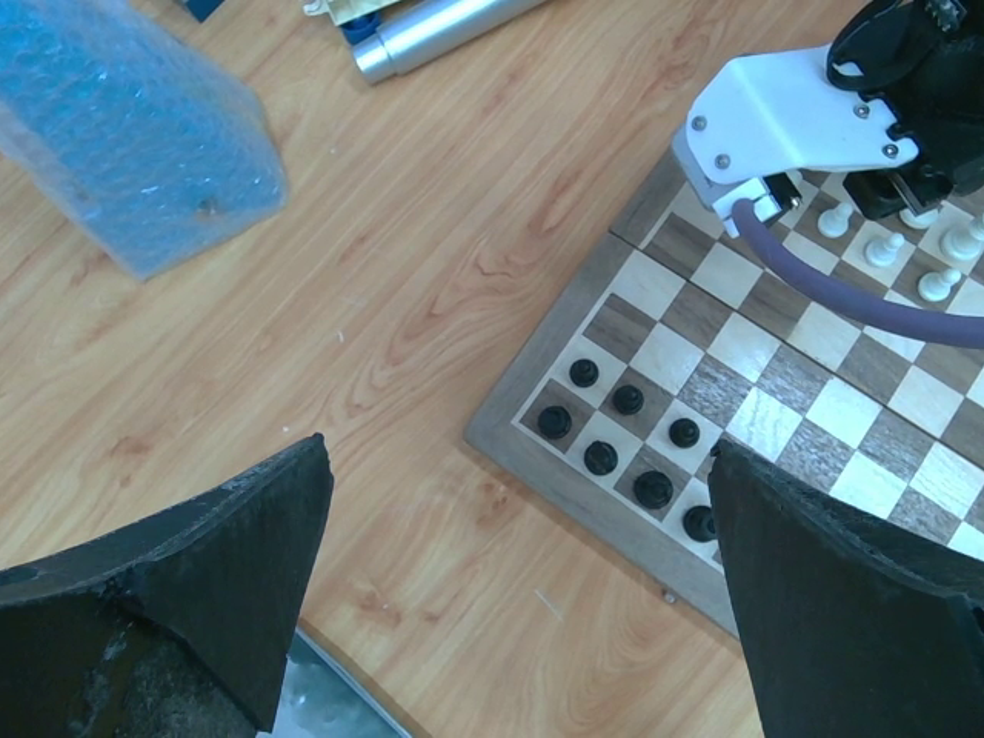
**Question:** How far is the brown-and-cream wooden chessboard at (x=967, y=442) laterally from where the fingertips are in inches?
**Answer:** right 9.1 inches

